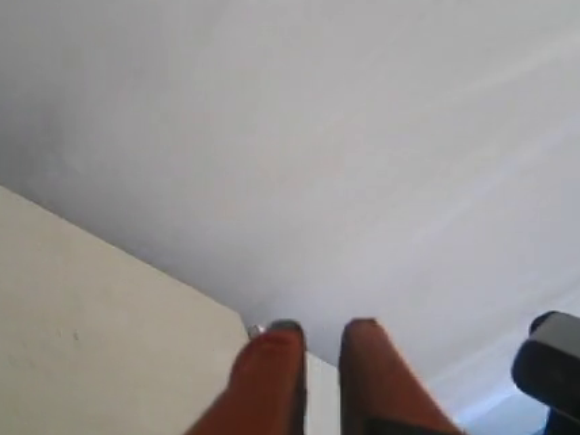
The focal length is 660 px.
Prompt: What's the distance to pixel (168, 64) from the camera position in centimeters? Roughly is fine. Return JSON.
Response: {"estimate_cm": 79}

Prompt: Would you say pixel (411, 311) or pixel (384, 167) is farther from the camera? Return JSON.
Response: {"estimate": "pixel (411, 311)"}

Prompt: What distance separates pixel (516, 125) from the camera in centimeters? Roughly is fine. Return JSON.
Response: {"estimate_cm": 111}

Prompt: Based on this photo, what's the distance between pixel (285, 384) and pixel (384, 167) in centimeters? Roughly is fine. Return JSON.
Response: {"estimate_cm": 97}

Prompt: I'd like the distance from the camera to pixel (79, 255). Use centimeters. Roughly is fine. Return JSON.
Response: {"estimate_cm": 77}

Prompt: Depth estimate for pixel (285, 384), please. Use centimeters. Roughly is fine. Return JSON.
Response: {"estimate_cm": 9}

